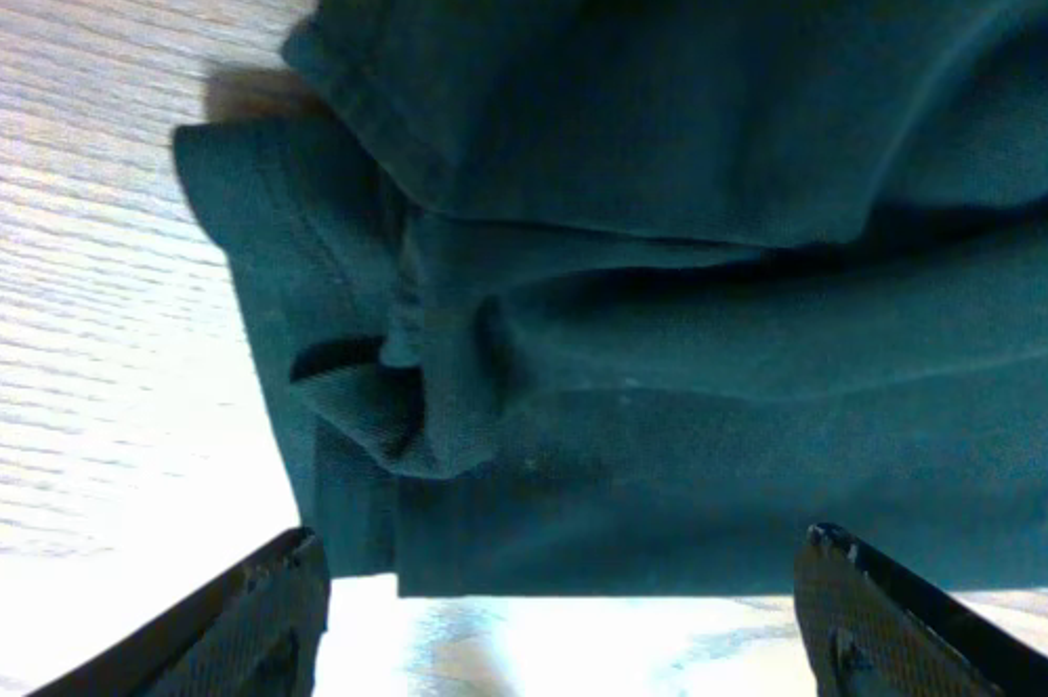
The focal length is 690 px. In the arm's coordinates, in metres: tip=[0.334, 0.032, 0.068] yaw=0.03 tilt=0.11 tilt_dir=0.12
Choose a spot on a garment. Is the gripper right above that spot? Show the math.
Garment: pixel (729, 255)
Spot straight below the gripper: (532, 362)
Error right in the image: about 0.037 m
Error up in the image: about 0.027 m
Image right, in the arm's axes = (cos(yaw), sin(yaw)) = (cos(0.03), sin(0.03)) = (1.000, 0.030)
Image up, in the arm's axes = (-sin(yaw), cos(yaw)) = (-0.030, 1.000)
Move = error right * image right + error up * image up = 0.037 * (1.000, 0.030) + 0.027 * (-0.030, 1.000) = (0.036, 0.028) m
Target = tip + move = (0.334, 0.032) + (0.036, 0.028) = (0.370, 0.060) m
Distance to move = sqrt(0.036^2 + 0.028^2) = 0.046 m
Lined up (within 0.02 m)? 0.046 >= 0.02, so no
